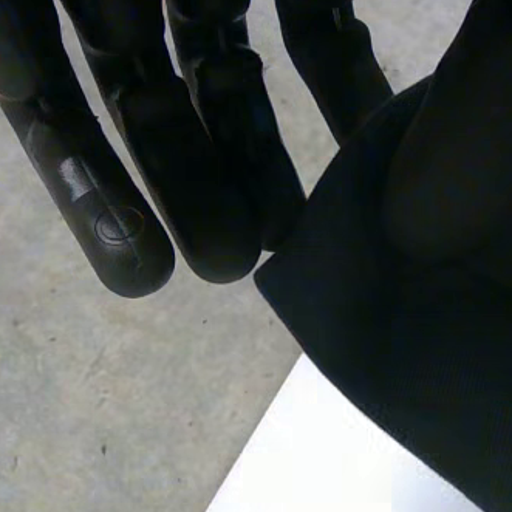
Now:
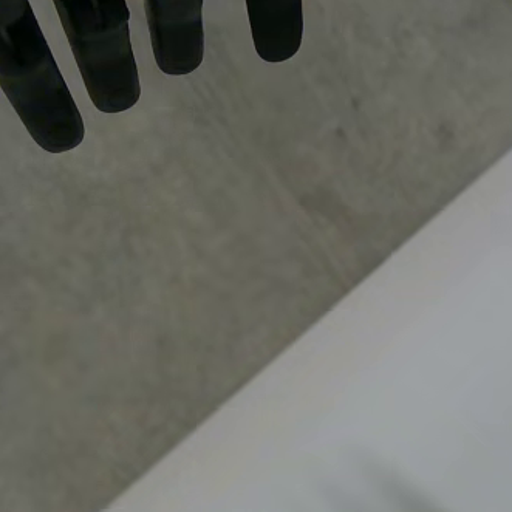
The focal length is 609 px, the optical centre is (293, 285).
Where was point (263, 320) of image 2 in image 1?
[231, 378]
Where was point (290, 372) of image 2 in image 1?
[278, 438]
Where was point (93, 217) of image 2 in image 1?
out of view
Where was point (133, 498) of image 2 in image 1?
out of view
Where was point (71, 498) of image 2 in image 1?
out of view
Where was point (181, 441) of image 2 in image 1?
out of view
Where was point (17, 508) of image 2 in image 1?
out of view
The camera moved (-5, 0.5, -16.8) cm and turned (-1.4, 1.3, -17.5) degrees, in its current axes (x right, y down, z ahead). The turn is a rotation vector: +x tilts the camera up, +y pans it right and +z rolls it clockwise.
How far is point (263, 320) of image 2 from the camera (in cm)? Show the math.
Same point in image 1: (231, 378)
Lens distortion: small
With the camera's turn undone = (231, 378) rotated by (1.4, -1.3, 17.5) degrees = (195, 338)
Disparity in x = 195 - 263 = -68 px
Pixels from centre = 195 - 293 = -98 px
Depth = (focal length * move right - pixels from centre * move ahead) / disparity = (609 * (-5) - (-98) * (-16.8)) / (-68) = (-3045 - 1646.4) / (-68) = -4691.4 / (-68) = 69.0 cm
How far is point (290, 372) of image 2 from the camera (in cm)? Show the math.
Same point in image 1: (278, 438)
Lens distortion: small
With the camera's turn undone = (278, 438) rotated by (1.4, -1.3, 17.5) degrees = (222, 409)
Disparity in x = 222 - 290 = -68 px
Pixels from centre = 222 - 293 = -71 px
Depth = (focal length * move right - pixels from centre * move ahead) / disparity = (609 * (-5) - (-71) * (-16.8)) / (-68) = (-3045 - 1192.8) / (-68) = -4237.8 / (-68) = 62.3 cm
